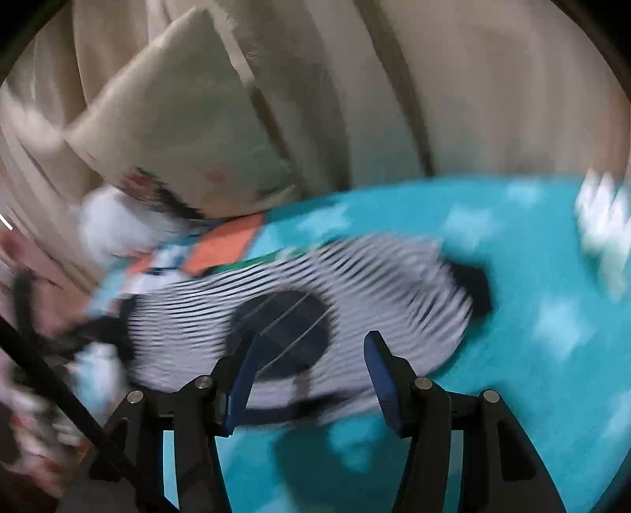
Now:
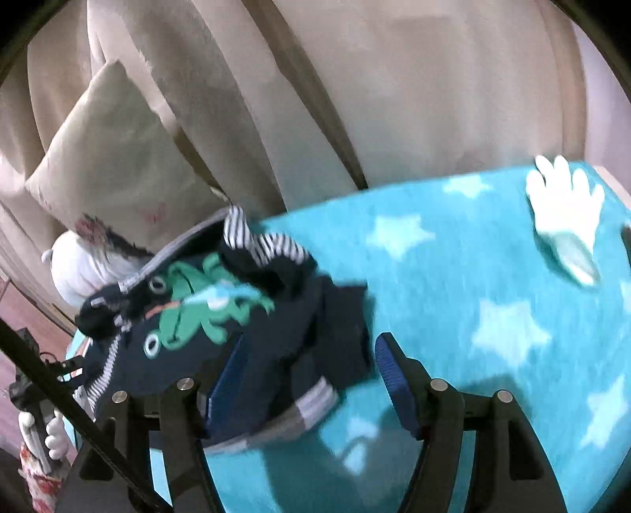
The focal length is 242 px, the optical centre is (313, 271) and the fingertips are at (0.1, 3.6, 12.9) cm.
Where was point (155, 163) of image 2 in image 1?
[226, 122]
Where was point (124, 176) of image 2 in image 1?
[190, 131]
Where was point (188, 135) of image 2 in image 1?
[265, 99]
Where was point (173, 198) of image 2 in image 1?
[239, 161]
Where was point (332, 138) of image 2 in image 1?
[411, 124]
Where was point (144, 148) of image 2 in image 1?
[218, 105]
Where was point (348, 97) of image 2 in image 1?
[431, 89]
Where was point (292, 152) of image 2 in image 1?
[373, 133]
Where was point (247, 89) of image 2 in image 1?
[337, 65]
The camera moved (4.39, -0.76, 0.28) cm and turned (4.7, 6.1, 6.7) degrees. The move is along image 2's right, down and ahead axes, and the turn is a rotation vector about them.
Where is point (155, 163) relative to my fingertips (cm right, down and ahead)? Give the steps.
Same point in image 1: (226, 122)
Lens distortion: too large to triangulate
Estimated depth ≈ 19.8 cm
Right of the camera ≈ -16.9 cm
Down from the camera ≈ -11.4 cm
Offset = (right, down, depth) − fingertips = (-16.9, -11.4, 19.8) − (0.1, 3.6, 12.9) = (-17.0, -15.0, 6.9) cm
Would the fingertips close on that exact spot? no
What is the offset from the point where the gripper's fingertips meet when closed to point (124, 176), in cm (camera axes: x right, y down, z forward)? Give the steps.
Same point in image 1: (190, 131)
Lens distortion: too large to triangulate
Estimated depth ≈ 18.8 cm
Right of the camera ≈ -20.7 cm
Down from the camera ≈ -10.4 cm
Offset = (right, down, depth) − fingertips = (-20.7, -10.4, 18.8) − (0.1, 3.6, 12.9) = (-20.8, -14.0, 5.9) cm
Would the fingertips close on that exact spot? no
